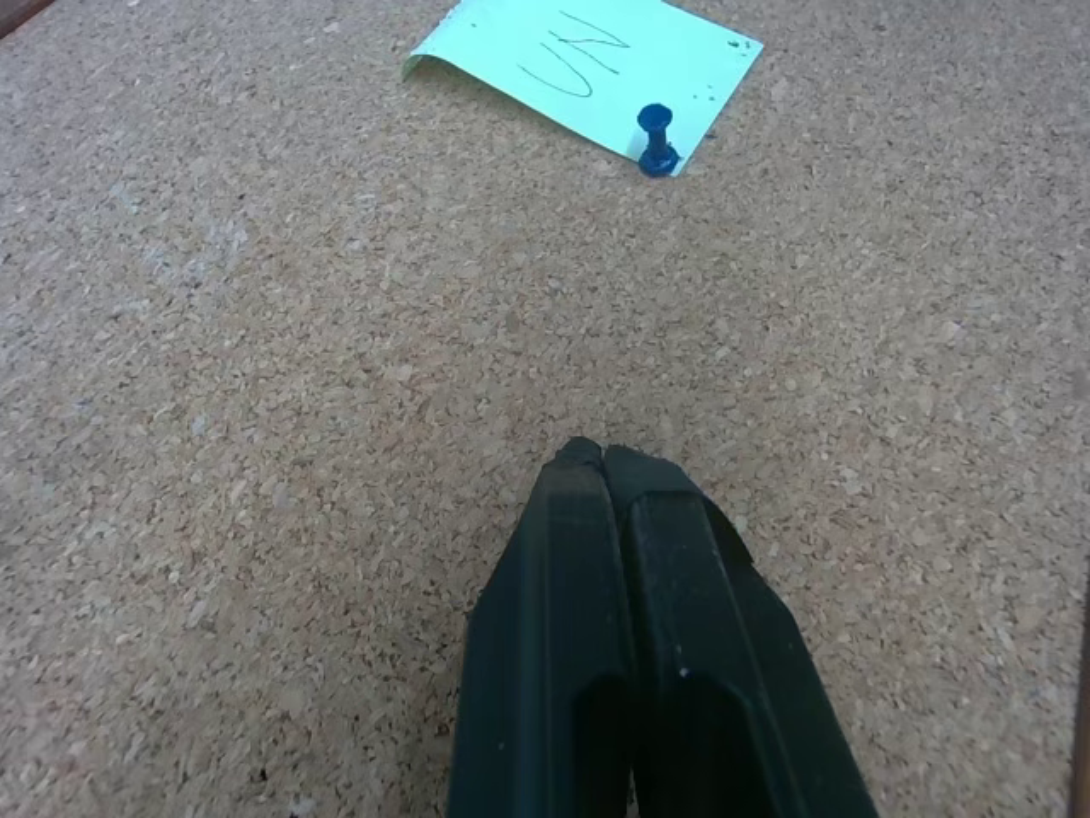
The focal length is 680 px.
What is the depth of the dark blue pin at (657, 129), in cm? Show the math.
True size ≈ 1.4 cm
Endpoints: (656, 104), (659, 176)
Size in pixels = √((659 - 656)² + (176 - 104)²) = 72 px
Depth = focal length · true size / size in pixels = 680 · 1.4 / 72 = 13.2 cm
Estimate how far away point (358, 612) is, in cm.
10.0
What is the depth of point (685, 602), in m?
0.06
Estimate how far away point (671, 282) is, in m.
0.13
